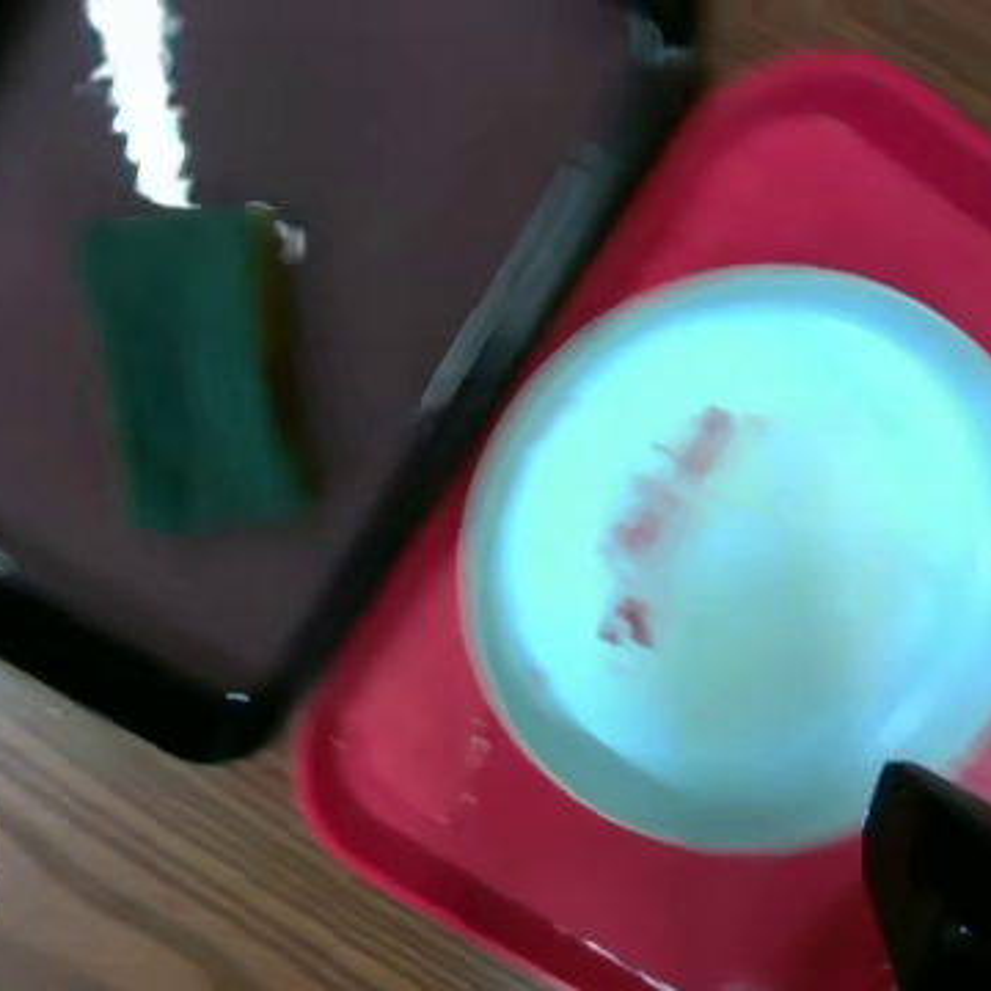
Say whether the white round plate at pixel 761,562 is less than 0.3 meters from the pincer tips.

Yes.

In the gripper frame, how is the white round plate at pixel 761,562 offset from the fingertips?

It's 4.4 inches to the right, 3.1 inches down and 7.3 inches forward in the gripper's frame.

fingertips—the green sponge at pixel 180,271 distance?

Close to 7.8 inches.

